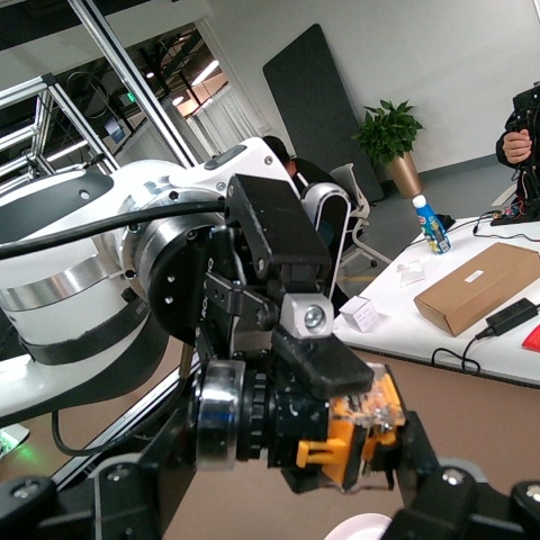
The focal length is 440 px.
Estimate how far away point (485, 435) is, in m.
0.77
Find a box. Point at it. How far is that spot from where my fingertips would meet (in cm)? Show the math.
Where the fingertips would meet: pixel (300, 430), depth ≈ 16.4 cm
Box: pixel (504, 269), depth ≈ 106.6 cm
Forward = object depth − fingertip depth = 106.6 − 16.4 = 90.2 cm
Right of the fingertips ≈ 44.1 cm
Down from the fingertips ≈ -6.6 cm
Total distance = √(forward² + right² + down²) = √(90.2² + 44.1² + (-6.6)²) = 100.6 cm
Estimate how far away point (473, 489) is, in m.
0.11
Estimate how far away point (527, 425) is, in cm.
74.4
